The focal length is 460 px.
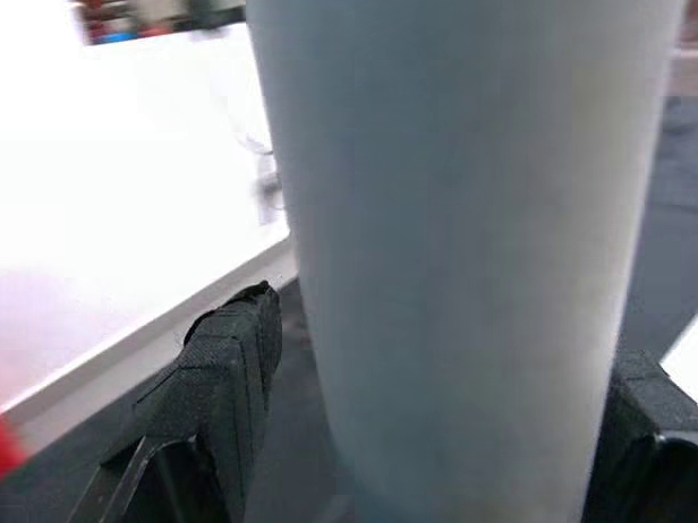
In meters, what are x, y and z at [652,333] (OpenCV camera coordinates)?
(0.195, 0.046, 0.290)

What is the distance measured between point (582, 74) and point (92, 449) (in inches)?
11.96

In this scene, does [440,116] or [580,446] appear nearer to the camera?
[440,116]

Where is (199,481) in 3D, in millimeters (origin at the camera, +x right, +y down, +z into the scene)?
(-20, 30, 62)

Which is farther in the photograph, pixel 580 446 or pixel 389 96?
pixel 580 446

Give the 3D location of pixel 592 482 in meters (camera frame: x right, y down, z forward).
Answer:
(0.037, 0.034, 0.069)

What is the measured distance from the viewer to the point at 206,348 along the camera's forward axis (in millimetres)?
73

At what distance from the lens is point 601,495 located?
68mm

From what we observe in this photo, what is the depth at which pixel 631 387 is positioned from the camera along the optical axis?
0.07 m

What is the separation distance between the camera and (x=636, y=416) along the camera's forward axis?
62mm

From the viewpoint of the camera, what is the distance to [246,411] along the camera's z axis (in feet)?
0.24

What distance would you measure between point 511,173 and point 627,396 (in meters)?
0.04

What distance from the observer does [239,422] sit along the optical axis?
72 millimetres

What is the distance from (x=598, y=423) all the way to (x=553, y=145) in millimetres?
43

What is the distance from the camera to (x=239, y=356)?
0.07m

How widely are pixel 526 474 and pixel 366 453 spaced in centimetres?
2.0

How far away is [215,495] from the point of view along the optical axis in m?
0.06

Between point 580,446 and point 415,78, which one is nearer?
point 415,78

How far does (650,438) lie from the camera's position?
60 mm

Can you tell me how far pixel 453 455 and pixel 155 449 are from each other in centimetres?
3.7

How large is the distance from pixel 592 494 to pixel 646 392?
0.060ft
